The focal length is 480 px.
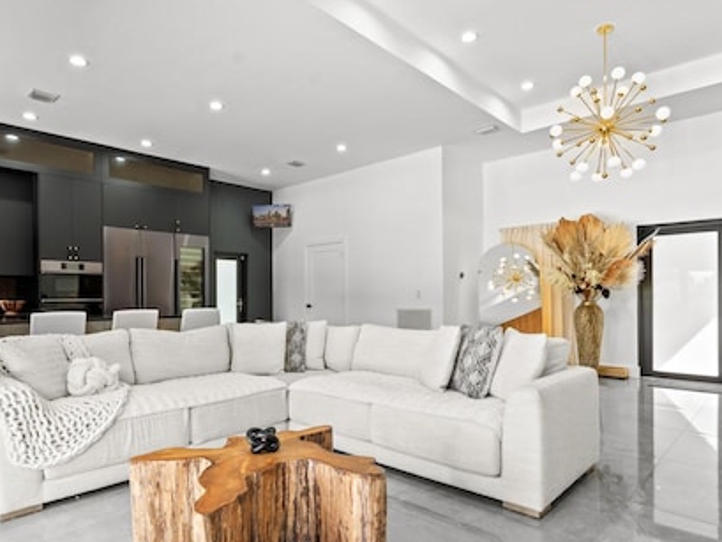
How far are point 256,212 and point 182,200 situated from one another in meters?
1.59

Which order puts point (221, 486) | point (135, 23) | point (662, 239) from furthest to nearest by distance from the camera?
point (662, 239)
point (135, 23)
point (221, 486)

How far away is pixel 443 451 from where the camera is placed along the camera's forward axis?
2.58 metres

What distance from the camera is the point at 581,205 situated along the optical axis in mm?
6533

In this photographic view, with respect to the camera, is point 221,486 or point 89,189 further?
point 89,189

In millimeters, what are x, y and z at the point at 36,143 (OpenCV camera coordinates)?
(-3762, -1462, 5325)

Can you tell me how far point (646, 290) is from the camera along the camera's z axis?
6.22 meters

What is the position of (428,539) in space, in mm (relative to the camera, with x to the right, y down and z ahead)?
(283, 1170, 2065)

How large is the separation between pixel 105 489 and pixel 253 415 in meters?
0.96

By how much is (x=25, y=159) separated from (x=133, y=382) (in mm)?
3600

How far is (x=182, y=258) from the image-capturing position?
666cm

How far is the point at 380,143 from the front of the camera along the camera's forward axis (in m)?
6.14

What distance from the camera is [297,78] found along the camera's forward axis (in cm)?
425

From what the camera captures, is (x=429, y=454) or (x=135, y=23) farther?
(x=135, y=23)

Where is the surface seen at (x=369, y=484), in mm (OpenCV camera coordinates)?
(24, 733, 1618)

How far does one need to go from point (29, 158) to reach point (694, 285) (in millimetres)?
7824

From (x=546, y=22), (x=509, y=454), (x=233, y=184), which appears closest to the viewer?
(x=509, y=454)

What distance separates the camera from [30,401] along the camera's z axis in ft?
7.33

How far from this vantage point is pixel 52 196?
5.36 meters

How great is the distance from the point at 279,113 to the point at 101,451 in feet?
12.3

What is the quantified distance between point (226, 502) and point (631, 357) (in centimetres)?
611

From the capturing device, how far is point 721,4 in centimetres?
385

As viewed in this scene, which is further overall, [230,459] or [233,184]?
[233,184]
